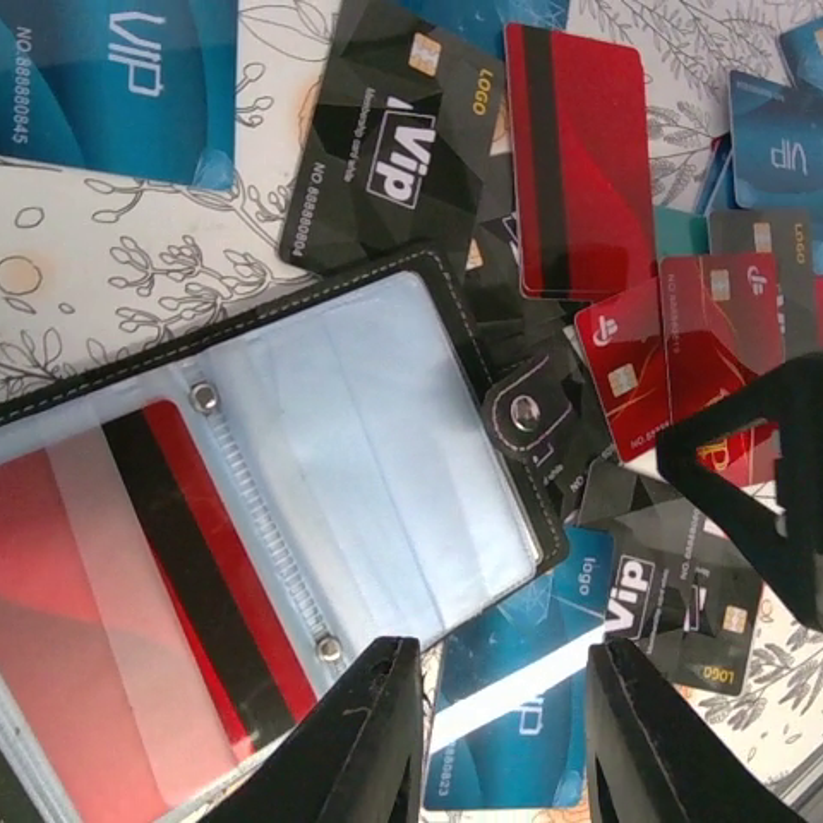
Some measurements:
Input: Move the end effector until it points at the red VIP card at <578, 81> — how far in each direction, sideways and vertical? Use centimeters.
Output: 2 centimetres to the right, then 7 centimetres up
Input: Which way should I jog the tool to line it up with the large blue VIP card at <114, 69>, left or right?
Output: left
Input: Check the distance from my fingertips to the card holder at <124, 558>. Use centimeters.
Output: approx. 11 centimetres
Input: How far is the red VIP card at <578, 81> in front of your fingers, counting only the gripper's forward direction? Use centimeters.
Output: approx. 20 centimetres
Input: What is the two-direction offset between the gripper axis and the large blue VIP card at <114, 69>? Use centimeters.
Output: 10 centimetres to the left, then 7 centimetres up
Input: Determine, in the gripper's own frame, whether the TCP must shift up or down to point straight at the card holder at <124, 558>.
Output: down
